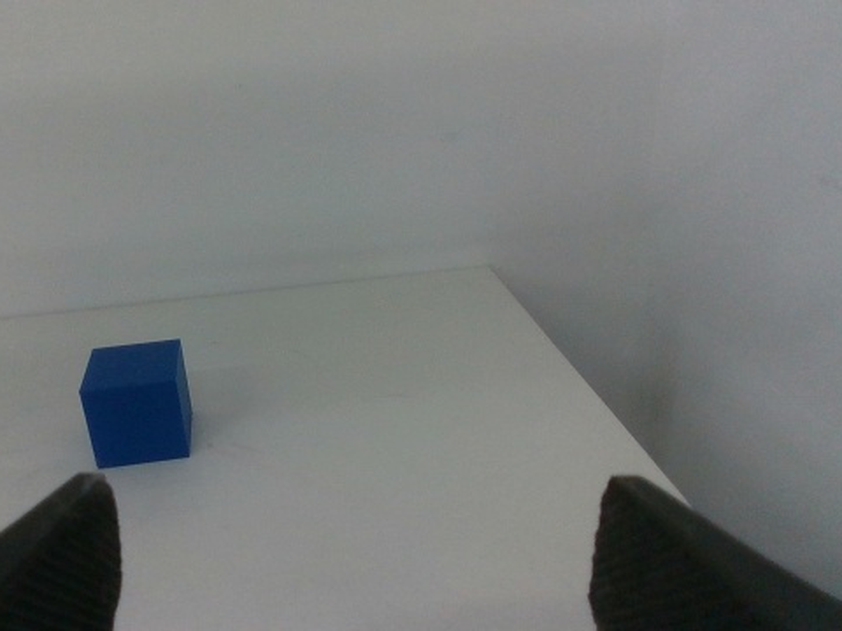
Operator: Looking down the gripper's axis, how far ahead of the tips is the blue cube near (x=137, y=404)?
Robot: 11.4 in
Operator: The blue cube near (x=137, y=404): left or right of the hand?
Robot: left
